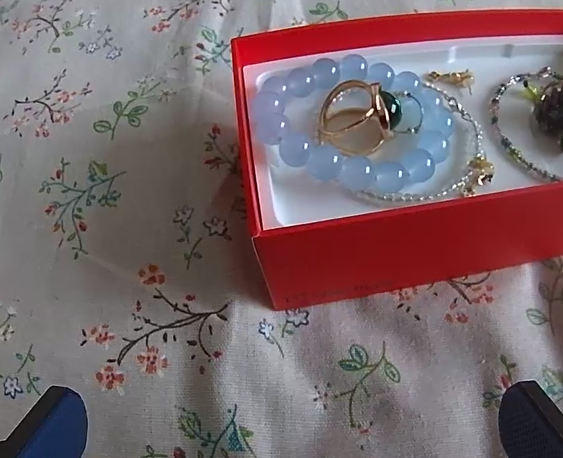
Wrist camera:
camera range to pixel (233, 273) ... 7.3 inches
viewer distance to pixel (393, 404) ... 6.4 inches
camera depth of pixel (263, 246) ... 5.5 inches
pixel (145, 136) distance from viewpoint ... 8.8 inches
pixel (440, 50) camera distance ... 7.4 inches
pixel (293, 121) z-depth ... 7.0 inches
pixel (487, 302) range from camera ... 6.9 inches
